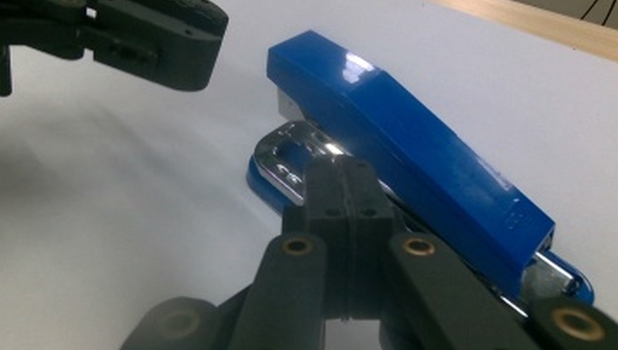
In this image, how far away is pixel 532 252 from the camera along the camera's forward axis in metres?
0.106

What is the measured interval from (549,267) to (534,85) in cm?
15.0

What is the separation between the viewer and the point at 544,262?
0.110 metres

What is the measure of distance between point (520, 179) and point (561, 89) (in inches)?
3.30

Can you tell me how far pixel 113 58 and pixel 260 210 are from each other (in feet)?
0.264

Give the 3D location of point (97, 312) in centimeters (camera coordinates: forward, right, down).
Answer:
(13.2, -7.5, 4.9)

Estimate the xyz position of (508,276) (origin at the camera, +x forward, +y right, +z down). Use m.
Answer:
(0.109, 0.057, 0.029)

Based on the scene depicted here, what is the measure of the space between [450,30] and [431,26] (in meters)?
0.014

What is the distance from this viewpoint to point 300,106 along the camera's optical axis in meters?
0.139

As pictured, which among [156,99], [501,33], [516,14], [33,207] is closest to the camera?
[33,207]

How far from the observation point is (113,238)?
0.153 m

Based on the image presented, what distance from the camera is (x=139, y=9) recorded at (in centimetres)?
12.1

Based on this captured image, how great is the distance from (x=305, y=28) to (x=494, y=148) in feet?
0.526

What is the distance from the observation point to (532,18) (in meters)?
0.323

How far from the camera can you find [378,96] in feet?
0.407

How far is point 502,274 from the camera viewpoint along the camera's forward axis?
0.110 metres

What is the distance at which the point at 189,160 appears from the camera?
0.602ft

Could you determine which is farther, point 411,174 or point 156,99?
point 156,99

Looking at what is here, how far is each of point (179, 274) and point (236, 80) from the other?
0.130 m

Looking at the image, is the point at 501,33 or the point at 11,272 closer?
the point at 11,272

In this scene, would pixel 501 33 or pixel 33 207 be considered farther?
pixel 501 33

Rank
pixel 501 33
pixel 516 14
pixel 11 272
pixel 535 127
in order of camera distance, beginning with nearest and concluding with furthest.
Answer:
pixel 11 272 → pixel 535 127 → pixel 501 33 → pixel 516 14

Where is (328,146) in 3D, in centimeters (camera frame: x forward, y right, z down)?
(14.2, 0.7, -1.1)
